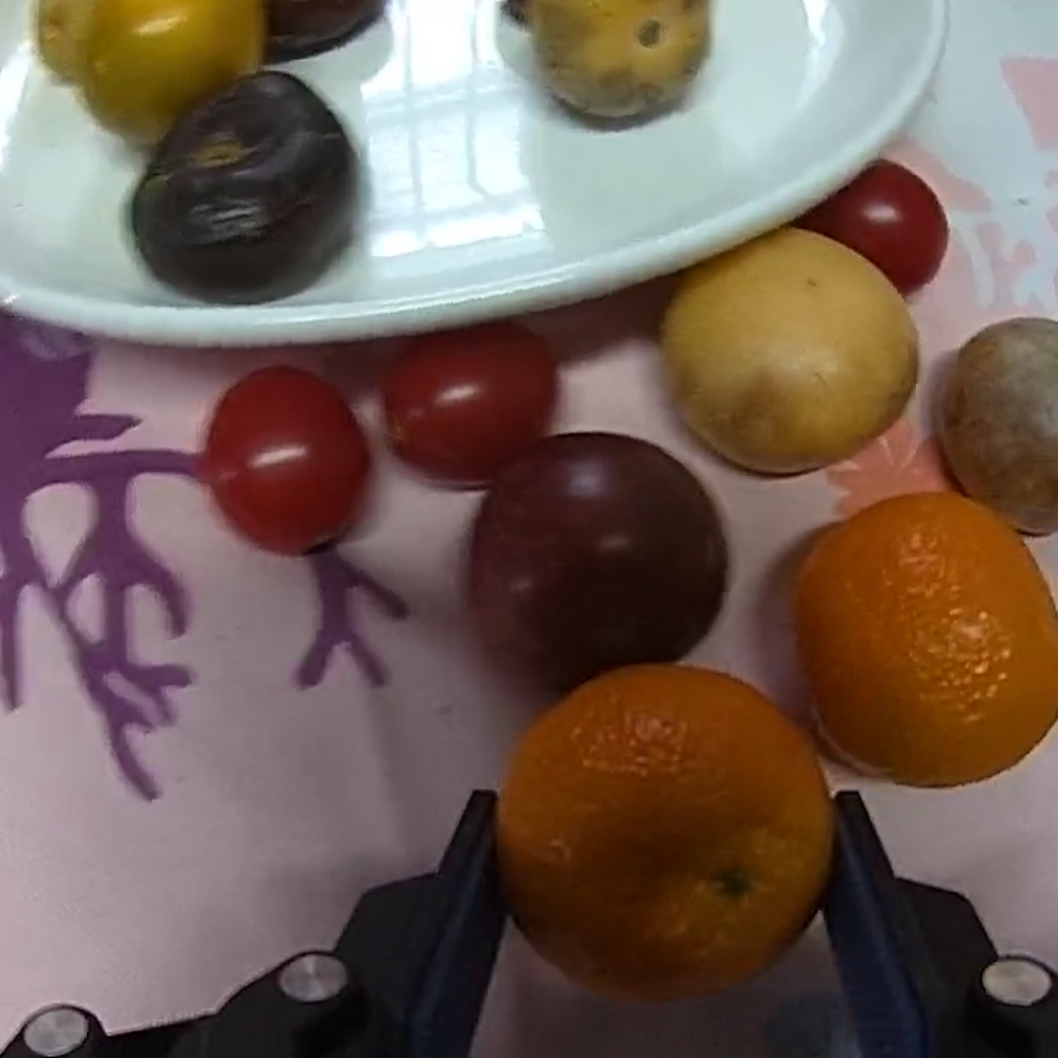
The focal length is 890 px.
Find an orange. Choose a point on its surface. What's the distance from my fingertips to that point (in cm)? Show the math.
Where the fingertips would meet: at (660, 818), depth ≈ 13.1 cm
Orange: at (666, 828), depth ≈ 9.9 cm
Forward = object depth − fingertip depth = 9.9 − 13.1 = -3.2 cm
Right of the fingertips ≈ 0.1 cm
Down from the fingertips ≈ -0.7 cm
Distance = √(forward² + right² + down²) = √((-3.2)² + 0.1² + (-0.7)²) = 3.3 cm
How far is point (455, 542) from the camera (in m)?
0.150
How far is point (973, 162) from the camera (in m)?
0.194
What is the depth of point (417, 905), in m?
0.093
